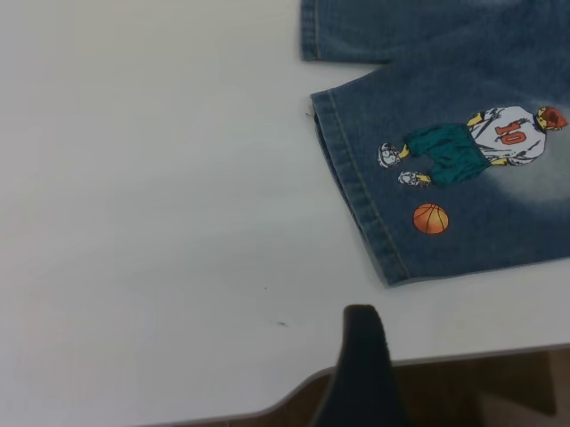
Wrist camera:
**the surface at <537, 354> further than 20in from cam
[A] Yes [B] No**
B

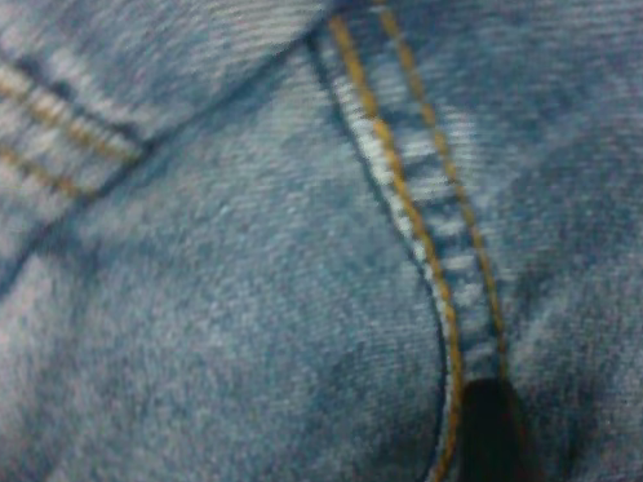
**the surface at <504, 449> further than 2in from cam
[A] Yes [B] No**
A

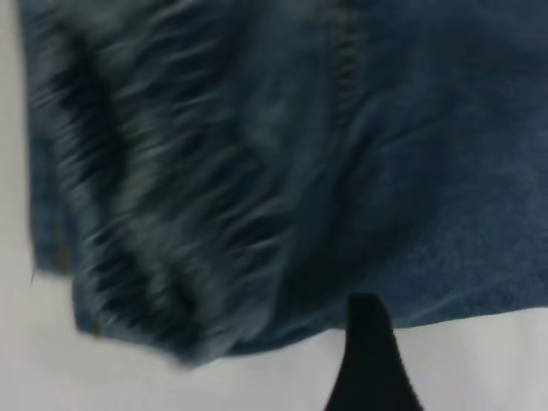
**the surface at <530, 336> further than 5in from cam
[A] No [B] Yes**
B

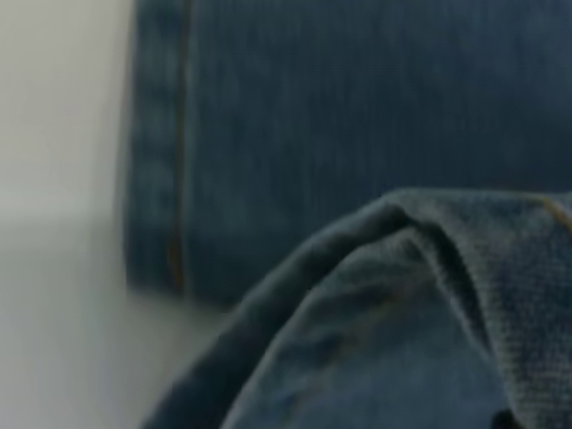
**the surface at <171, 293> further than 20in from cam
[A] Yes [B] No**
B

